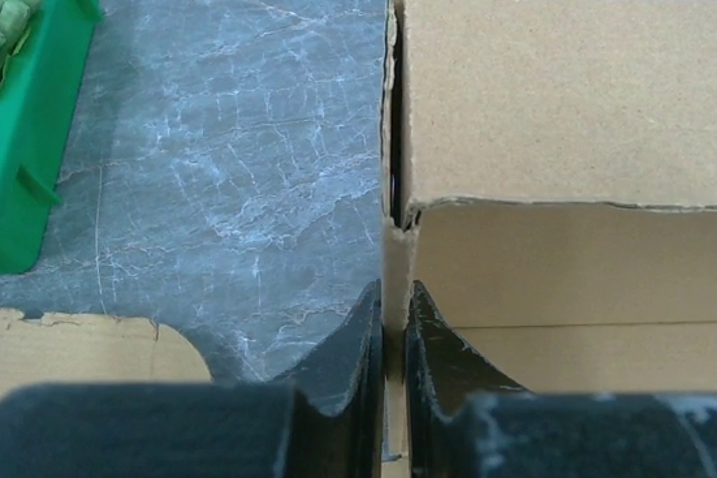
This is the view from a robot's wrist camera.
[INFO] the green tray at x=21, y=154 approach depth from the gripper tips (centimetres): 10
[INFO] tool tip to the box at x=596, y=163 (centimetres): 8
[INFO] the cardboard at x=59, y=347 lateral displacement from the jaws (centimetres): left by 15
[INFO] L/R offset from the gripper to the green tray (centimetres): left by 18
